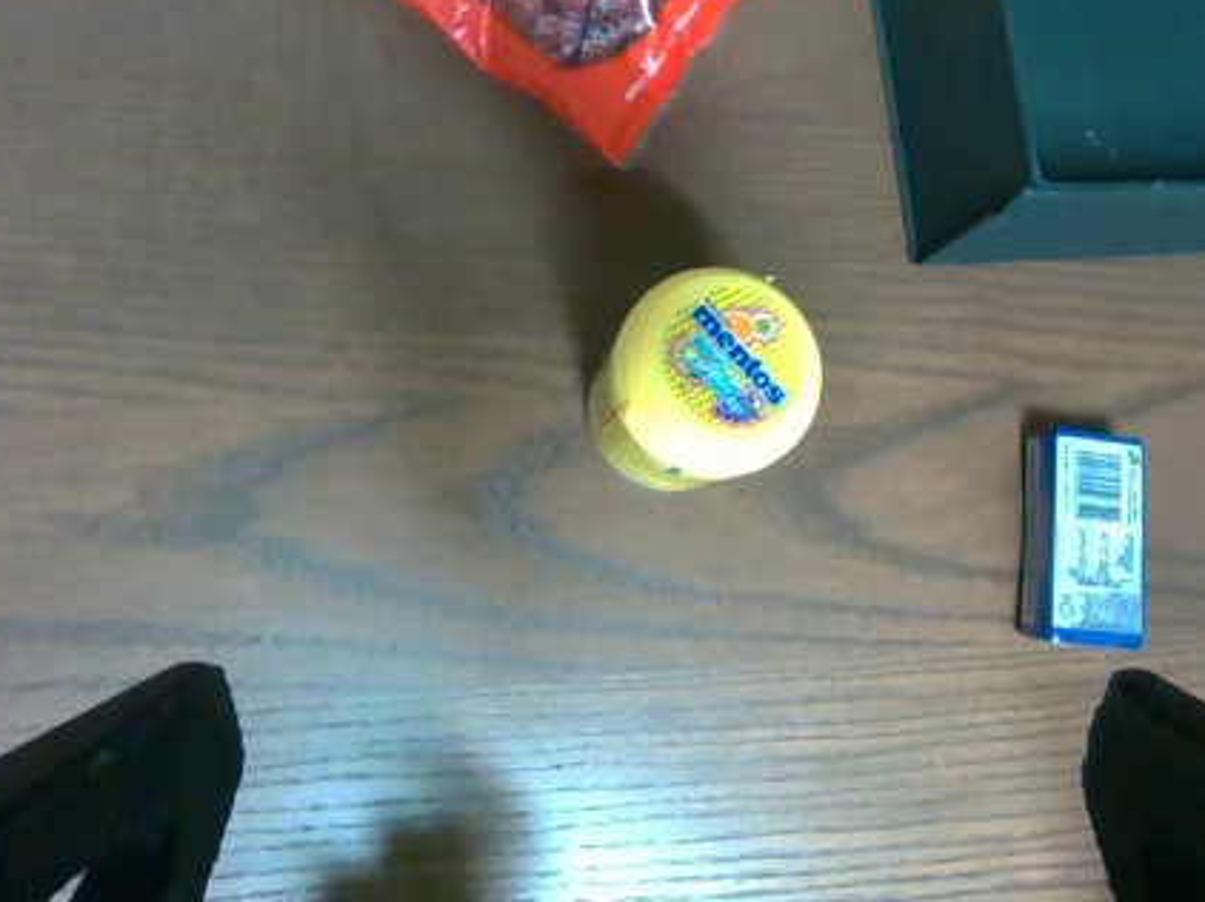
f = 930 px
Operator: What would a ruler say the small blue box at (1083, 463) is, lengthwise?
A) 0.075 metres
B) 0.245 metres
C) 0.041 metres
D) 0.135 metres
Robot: A
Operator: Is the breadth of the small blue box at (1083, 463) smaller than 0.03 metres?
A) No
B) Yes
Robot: A
